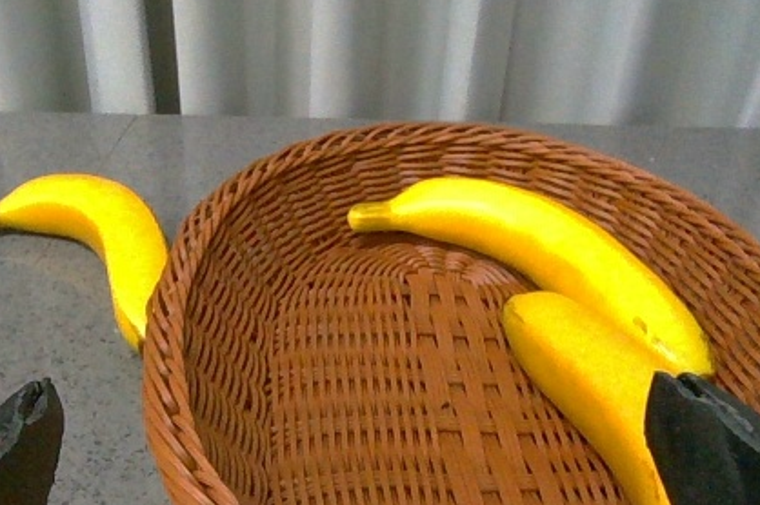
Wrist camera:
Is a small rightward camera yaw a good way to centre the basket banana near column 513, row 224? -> yes
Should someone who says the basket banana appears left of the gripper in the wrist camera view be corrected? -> yes
